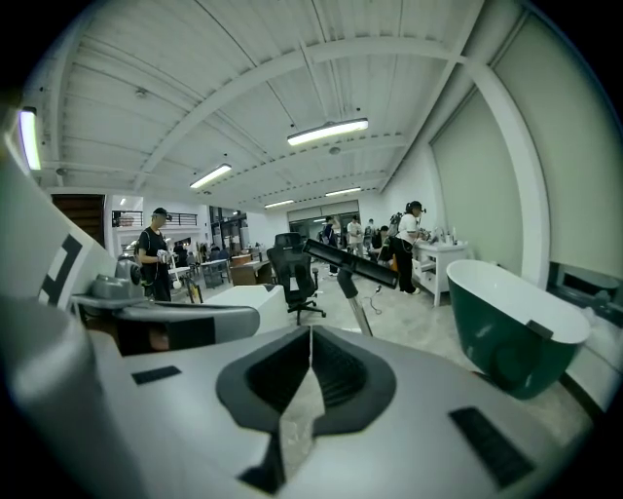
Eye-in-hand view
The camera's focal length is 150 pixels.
<question>closer to camera: the nozzle @ (349,262) or point (326,180)?</question>
<answer>the nozzle @ (349,262)</answer>
<question>Which sits further from the lens, point (423,312) or point (436,222)?</question>
<answer>point (436,222)</answer>
<question>Depth reading at point (367,189)?</question>
<answer>approximately 4.4 m</answer>
<question>Compare the depth of point (238,141) and point (318,114); which is closer to the camera?</question>
<answer>point (318,114)</answer>
<question>Let me know the depth of point (367,263).</question>
<answer>approximately 0.4 m</answer>
